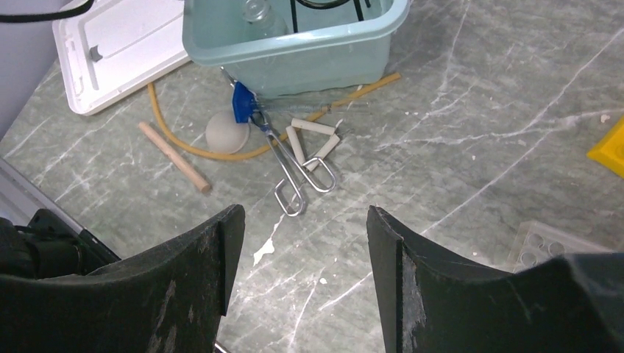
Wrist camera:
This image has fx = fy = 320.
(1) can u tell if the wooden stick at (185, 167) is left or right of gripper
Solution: I'd say left.
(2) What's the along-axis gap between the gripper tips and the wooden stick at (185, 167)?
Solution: Around 204mm to go.
